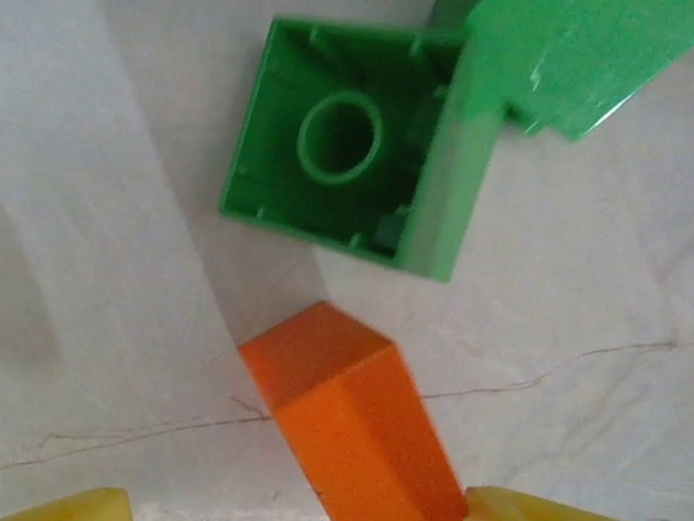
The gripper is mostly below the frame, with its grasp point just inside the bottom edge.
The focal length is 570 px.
> Find the left/right offset of the orange lego @ (351, 438) relative to the tips of the gripper. Reply in plain English.
Around 0.007 m to the right.
> Please report the up or down distance, in the wrist camera image, between the gripper's pointing line and the orange lego @ (351, 438). Reply in plain English.
Target offset 0.021 m up.
> Say the depth of the orange lego @ (351, 438). Reply in plain English.
The camera is 0.078 m from the orange lego @ (351, 438).
